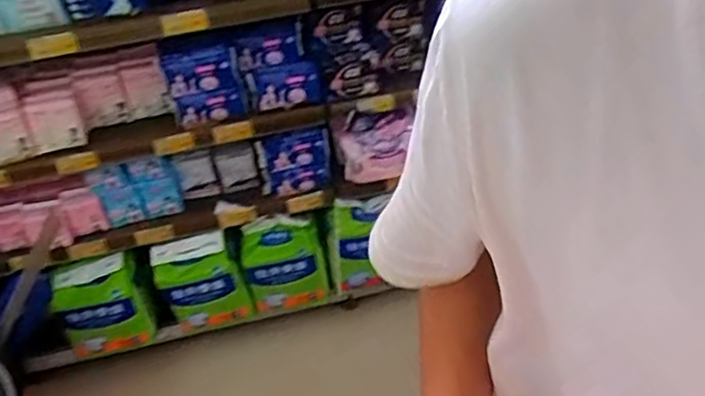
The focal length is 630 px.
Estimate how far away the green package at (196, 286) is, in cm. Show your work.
Opposite edges: (186, 237), (216, 327)
Actual size ≈ 23.9 cm
Apparent size = √((216 − 186)² + (327 − 237)²) = 95 px
Distance = focal length × actual size ÷ apparent size = 630 × 23.9 ÷ 95 = 158.5 cm
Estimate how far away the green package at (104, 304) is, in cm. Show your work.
Opposite edges: (52, 312), (149, 287)
Actual size ≈ 24.9 cm
Apparent size = √((149 − 52)² + (312 − 287)²) = 100 px
Distance = focal length × actual size ÷ apparent size = 630 × 24.9 ÷ 100 = 156.9 cm
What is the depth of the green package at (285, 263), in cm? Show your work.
Opposite edges: (285, 215), (285, 309)
Actual size ≈ 24.5 cm
Apparent size = 309 − 215 = 94 px
Distance = focal length × actual size ÷ apparent size = 630 × 24.5 ÷ 94 = 164.2 cm
